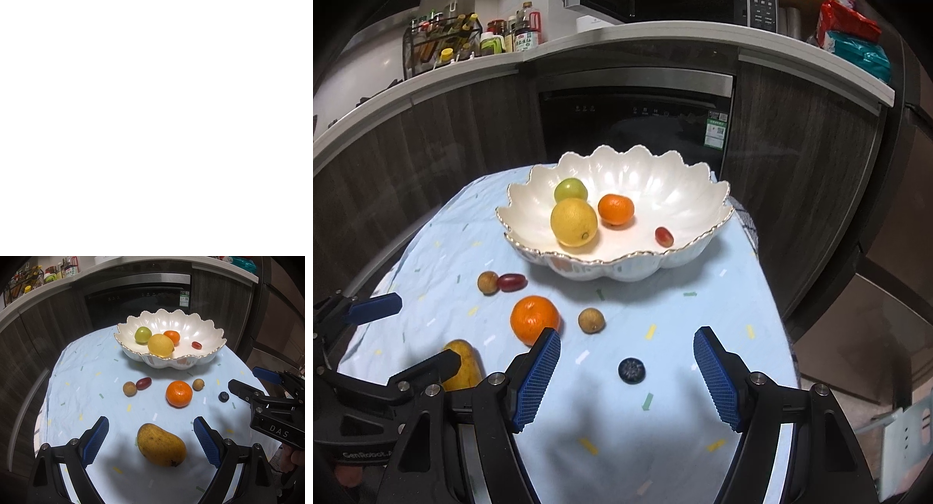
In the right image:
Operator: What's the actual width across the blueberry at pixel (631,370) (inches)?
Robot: 0.8 in
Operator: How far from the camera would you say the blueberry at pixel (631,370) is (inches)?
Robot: 6.8 in
